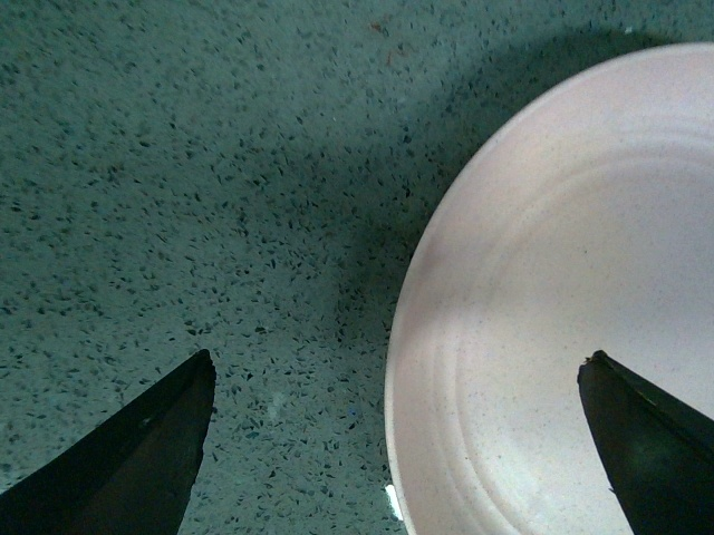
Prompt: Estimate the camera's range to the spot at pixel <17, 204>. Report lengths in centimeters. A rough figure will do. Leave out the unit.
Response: 15

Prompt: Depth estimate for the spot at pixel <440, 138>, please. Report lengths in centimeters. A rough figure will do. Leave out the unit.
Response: 16

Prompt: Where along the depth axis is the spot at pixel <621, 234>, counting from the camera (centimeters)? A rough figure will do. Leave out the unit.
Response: 17

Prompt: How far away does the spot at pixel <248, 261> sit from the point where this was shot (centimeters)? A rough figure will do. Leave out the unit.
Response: 16

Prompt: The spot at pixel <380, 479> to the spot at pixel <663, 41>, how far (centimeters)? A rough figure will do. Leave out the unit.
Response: 20

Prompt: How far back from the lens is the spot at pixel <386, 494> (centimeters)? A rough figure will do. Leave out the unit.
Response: 16

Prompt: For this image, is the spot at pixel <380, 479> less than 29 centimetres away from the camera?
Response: yes

